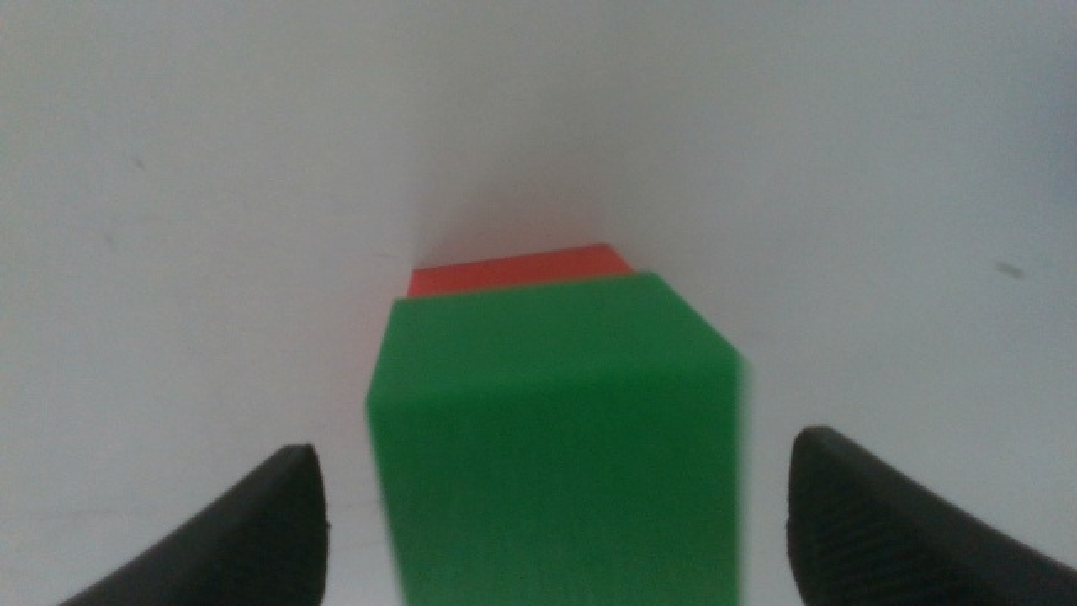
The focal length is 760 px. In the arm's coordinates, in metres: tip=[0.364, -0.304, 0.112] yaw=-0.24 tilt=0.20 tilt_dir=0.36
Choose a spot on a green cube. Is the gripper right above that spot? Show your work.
Green cube: at (556, 388)
Where the gripper would land: (555, 482)
Offset right in the picture ≈ 0.001 m
Offset up in the picture ≈ 0.016 m
Picture right, in the arm's axes = (cos(yaw), sin(yaw)) = (cos(-0.24), sin(-0.24)) = (0.971, -0.238)
Picture up, in the arm's axes = (-sin(yaw), cos(yaw)) = (0.238, 0.971)
Move = offset right · picture right + offset up · picture up = 0.001 · (0.971, -0.238) + 0.016 · (0.238, 0.971) = (0.005, 0.015) m
Goal = tip + move = (0.364, -0.304) + (0.005, 0.015) = (0.369, -0.289) m
Length of the move = √(0.005² + 0.015²) = 0.016 m
Lined up (within 0.02 m)? 0.016 < 0.02, so yes
